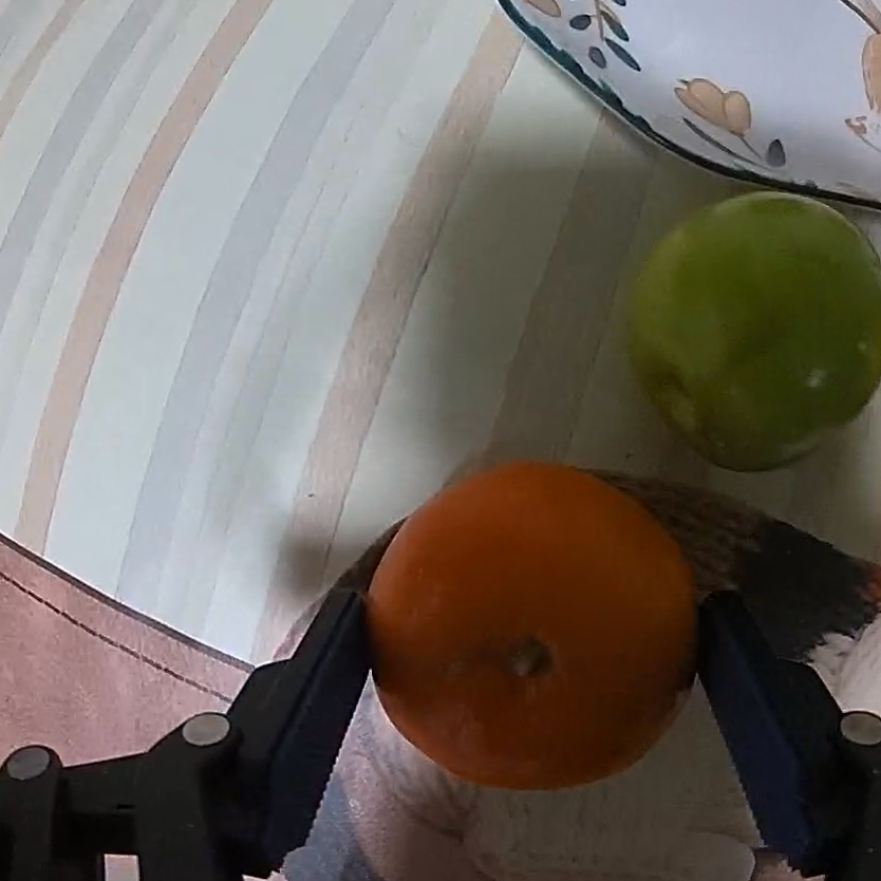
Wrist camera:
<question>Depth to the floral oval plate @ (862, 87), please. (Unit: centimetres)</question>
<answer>about 15.3 centimetres</answer>
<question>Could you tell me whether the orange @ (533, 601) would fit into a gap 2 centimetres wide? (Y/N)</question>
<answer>N</answer>
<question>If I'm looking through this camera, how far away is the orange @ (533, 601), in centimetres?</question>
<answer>about 9.7 centimetres</answer>
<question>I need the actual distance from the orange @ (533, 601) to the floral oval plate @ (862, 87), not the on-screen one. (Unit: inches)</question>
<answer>about 6.7 inches</answer>
